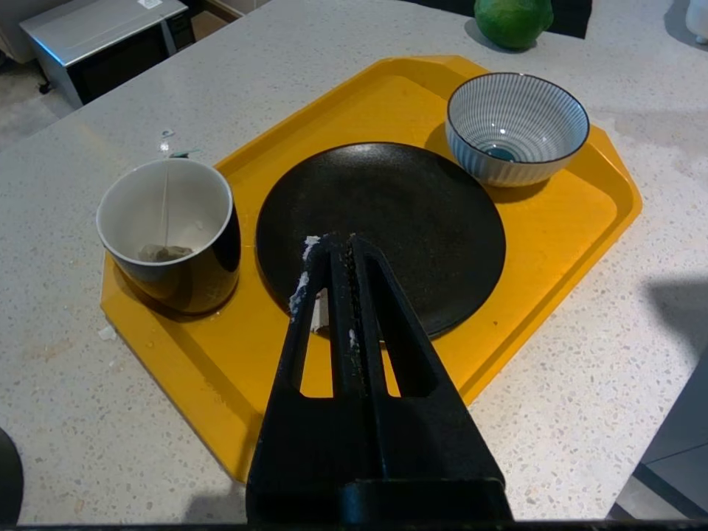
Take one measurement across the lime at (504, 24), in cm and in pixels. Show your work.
Physical size ≈ 7.7 cm
Opposite edges: (477, 24), (550, 24)
Apparent size = 550 − 477 = 73 px
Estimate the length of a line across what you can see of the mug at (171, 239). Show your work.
Physical size ≈ 11.0 cm
Opposite edges: (154, 161), (187, 313)
Apparent size = √((187 − 154)² + (313 − 161)²) = 156 px
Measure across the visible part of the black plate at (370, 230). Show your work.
Physical size ≈ 20.3 cm
Opposite edges: (261, 210), (504, 256)
Apparent size = √((504 − 261)² + (256 − 210)²) = 247 px
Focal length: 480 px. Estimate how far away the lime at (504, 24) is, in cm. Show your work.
Depth = focal length × physical size / apparent size = 480 × 7.7 / 73 = 50.6 cm
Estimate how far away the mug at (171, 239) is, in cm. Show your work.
Depth = focal length × physical size / apparent size = 480 × 11.0 / 156 = 33.8 cm
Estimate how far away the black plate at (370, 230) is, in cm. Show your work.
Depth = focal length × physical size / apparent size = 480 × 20.3 / 247 = 39.4 cm
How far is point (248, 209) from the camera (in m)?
0.44
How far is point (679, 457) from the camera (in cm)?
89.3
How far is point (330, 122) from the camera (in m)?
0.50
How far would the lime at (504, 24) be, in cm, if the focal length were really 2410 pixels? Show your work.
Depth = focal length × physical size / apparent size = 2410 × 7.7 / 73 = 254.2 cm
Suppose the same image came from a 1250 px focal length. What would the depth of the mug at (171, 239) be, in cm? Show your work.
Depth = focal length × physical size / apparent size = 1250 × 11.0 / 156 = 88.1 cm
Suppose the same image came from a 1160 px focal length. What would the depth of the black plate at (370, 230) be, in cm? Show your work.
Depth = focal length × physical size / apparent size = 1160 × 20.3 / 247 = 95.3 cm
